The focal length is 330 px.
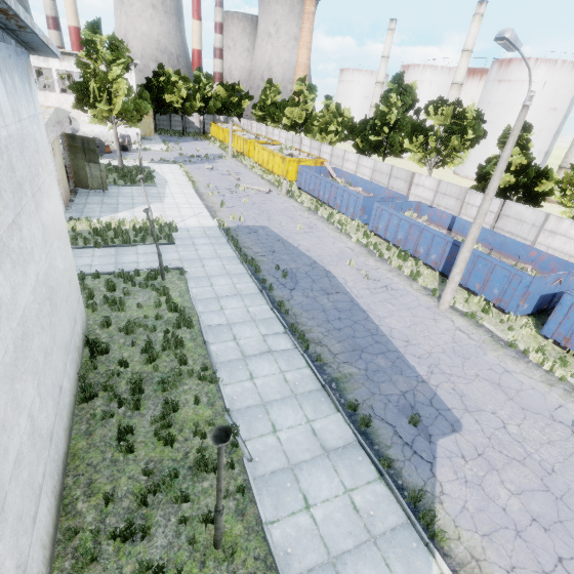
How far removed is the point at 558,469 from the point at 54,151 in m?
27.4

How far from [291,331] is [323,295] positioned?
3388mm

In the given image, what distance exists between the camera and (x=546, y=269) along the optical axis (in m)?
17.7

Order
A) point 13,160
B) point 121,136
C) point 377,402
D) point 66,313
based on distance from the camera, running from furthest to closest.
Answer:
point 121,136
point 377,402
point 66,313
point 13,160

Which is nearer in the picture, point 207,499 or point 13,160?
point 13,160

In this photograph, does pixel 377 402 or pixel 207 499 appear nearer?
pixel 207 499

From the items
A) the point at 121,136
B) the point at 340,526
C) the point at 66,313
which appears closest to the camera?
the point at 340,526

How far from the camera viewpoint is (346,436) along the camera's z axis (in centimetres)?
883

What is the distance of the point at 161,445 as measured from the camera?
8.05 m

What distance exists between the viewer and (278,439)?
858 centimetres

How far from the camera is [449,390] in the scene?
10.9 metres

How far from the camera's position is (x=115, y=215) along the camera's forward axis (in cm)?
2135

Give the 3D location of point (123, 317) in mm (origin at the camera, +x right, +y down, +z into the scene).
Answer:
(-6119, 1128, 12263)

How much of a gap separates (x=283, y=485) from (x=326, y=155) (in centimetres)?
4046

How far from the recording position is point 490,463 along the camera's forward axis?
868 cm

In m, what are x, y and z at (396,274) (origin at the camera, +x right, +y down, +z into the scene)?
(6.16, -0.73, 18.53)

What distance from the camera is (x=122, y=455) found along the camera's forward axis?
7.53 m

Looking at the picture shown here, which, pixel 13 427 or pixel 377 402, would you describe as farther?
pixel 377 402

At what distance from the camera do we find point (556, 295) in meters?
16.1

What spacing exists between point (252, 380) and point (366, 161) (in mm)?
30817

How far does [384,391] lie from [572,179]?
19144 millimetres

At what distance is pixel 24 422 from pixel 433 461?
8924 mm

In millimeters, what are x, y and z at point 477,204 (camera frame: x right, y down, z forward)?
(13721, -5963, 23692)
